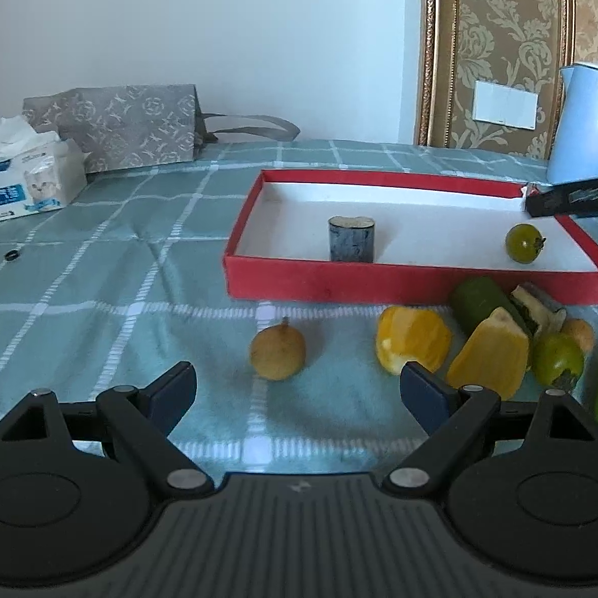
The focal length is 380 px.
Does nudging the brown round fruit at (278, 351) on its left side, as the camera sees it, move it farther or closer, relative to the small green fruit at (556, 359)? closer
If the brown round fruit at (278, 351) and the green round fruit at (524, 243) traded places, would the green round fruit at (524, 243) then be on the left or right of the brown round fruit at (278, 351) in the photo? left
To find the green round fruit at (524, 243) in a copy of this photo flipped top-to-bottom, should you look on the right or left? right
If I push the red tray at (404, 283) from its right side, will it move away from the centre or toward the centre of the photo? toward the centre
